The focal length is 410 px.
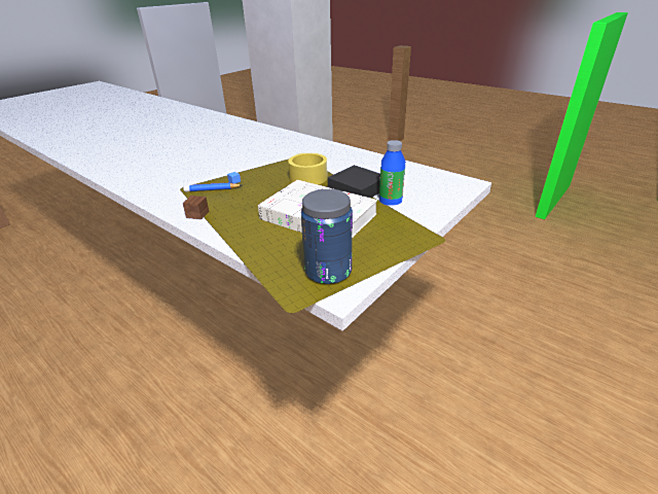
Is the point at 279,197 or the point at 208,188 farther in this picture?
the point at 208,188

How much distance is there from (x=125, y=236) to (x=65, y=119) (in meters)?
0.833

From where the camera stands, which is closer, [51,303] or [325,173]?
[325,173]

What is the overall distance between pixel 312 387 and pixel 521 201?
176.3cm

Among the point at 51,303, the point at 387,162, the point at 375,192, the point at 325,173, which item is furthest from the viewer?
the point at 51,303

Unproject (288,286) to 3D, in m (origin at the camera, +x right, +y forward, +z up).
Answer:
(-0.067, 0.668, -0.065)

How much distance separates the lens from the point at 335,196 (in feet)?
2.065

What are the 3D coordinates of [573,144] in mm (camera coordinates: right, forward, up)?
(1263, 2107, 529)

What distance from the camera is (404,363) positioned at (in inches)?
56.97

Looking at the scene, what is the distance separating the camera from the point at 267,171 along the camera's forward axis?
3.470 ft

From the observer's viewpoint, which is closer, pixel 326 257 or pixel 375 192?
pixel 326 257

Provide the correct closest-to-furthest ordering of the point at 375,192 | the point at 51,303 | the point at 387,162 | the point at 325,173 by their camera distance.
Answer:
1. the point at 387,162
2. the point at 375,192
3. the point at 325,173
4. the point at 51,303

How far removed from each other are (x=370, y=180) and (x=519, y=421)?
90.9 centimetres

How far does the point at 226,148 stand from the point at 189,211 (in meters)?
0.413

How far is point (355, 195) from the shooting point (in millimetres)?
862

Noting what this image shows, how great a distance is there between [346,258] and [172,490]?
2.992 feet

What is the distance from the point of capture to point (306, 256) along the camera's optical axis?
0.655m

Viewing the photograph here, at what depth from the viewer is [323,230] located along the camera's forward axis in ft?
1.989

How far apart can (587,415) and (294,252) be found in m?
1.131

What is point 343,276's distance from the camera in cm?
66.7

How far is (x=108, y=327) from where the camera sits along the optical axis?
1632 millimetres

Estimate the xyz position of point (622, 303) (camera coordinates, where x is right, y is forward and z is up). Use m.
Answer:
(1.209, 1.678, -0.231)

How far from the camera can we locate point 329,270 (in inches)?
25.51
